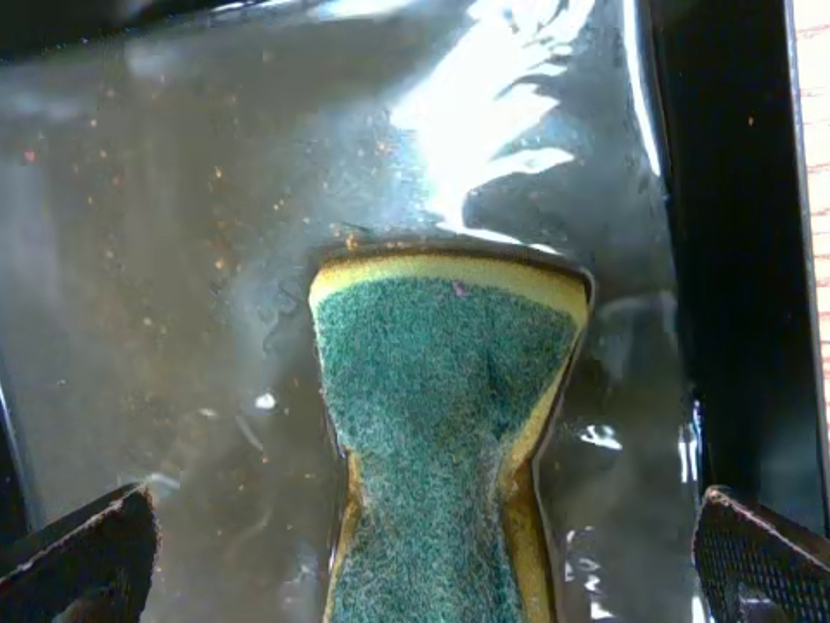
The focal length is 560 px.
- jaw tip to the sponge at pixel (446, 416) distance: 1.7 centimeters.
